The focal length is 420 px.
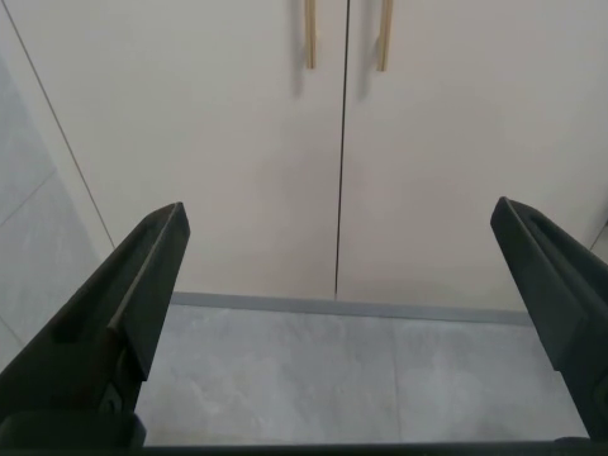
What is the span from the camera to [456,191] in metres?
0.59

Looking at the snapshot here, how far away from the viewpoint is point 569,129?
1.678 feet

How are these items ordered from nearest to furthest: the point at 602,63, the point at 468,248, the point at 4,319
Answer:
1. the point at 602,63
2. the point at 4,319
3. the point at 468,248

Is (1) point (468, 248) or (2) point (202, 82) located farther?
(1) point (468, 248)

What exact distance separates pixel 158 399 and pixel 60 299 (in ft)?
0.86

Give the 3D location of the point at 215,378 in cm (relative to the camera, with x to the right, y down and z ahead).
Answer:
(-17.2, 29.4, 79.2)

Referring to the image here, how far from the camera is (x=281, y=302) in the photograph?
2.867ft

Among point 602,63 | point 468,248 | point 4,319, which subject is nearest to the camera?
point 602,63

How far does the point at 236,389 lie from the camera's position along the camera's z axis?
2.540 feet

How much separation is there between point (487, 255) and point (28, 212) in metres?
0.70

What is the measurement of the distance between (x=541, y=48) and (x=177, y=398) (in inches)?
31.21

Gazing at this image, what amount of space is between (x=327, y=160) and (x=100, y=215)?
398 mm

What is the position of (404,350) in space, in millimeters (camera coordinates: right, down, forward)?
(205, 250, 823)

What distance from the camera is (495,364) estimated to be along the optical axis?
0.79 metres

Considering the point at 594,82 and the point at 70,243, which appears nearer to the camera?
the point at 594,82

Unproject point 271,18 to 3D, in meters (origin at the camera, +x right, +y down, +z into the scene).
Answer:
(-0.037, -0.237, 0.463)

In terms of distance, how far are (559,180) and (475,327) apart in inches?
15.81

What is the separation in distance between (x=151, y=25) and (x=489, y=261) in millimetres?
604

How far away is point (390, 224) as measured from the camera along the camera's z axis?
64.7cm

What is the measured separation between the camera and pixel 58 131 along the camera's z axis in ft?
1.93

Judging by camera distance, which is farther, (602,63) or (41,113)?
(41,113)

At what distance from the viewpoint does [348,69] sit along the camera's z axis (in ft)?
1.62

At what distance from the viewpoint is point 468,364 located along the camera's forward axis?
0.79 meters
